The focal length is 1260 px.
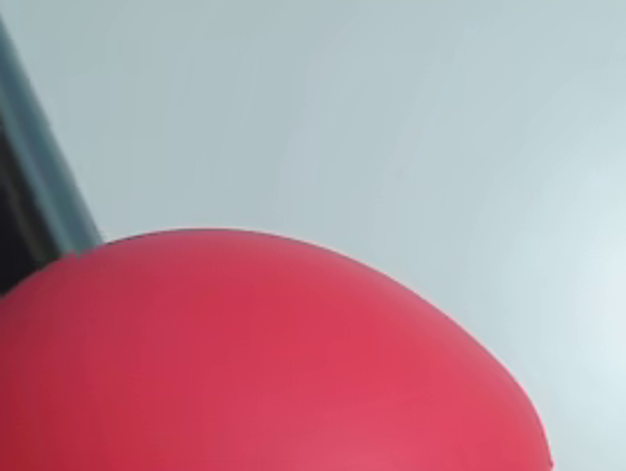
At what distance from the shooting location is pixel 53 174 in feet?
0.767

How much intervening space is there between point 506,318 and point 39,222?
11.8cm

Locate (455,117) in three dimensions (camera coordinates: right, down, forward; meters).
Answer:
(0.035, -0.029, 0.308)

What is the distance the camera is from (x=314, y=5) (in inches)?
12.50

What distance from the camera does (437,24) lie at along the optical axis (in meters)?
0.315

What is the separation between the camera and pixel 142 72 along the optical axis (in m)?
0.316

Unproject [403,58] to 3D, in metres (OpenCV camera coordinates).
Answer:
(0.022, -0.045, 0.313)

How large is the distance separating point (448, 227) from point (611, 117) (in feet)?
0.165

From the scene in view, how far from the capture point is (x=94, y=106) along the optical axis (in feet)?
1.036

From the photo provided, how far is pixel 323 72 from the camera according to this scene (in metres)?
0.313

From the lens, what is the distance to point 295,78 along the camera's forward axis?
313mm

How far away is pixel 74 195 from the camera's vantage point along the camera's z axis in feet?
0.772

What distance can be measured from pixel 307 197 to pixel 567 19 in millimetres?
81

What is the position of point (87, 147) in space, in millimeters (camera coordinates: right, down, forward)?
(-57, -23, 314)

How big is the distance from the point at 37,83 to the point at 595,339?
0.512 feet

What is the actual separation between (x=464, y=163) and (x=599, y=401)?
66mm

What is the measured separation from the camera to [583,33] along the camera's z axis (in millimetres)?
312
